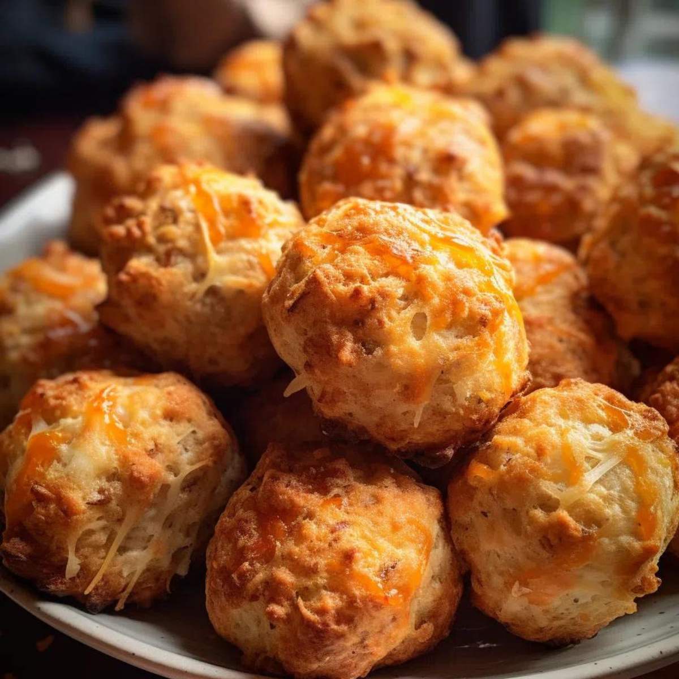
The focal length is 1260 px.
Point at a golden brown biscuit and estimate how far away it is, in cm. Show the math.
Position in the image: (398, 325)
Opposite edges: (299, 233), (496, 416)
Apparent span = √((496 - 299)² + (416 - 233)²) = 269 px
True span ≈ 5.9 cm
Distance = focal length · true span / apparent span = 1260 · 5.9 / 269 = 27.6 cm
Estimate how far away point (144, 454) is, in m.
0.287
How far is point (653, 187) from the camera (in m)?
0.322
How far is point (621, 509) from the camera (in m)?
0.264
